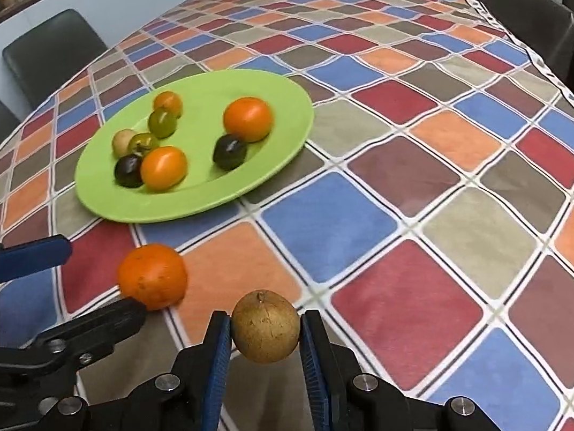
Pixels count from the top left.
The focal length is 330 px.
* **width of the small brown round fruit in scene (mm):** 24
